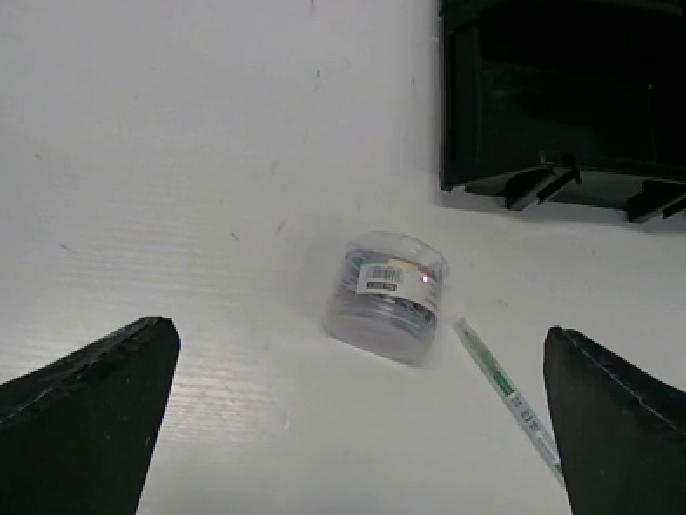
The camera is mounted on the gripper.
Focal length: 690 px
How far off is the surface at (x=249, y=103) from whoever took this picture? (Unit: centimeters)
About 42.6 centimeters.

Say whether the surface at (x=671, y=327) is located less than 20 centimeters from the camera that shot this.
Nope.

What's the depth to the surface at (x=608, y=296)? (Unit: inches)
About 17.1 inches.

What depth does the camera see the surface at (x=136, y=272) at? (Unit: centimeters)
About 38.5 centimeters.

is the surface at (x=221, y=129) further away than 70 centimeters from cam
Nope.

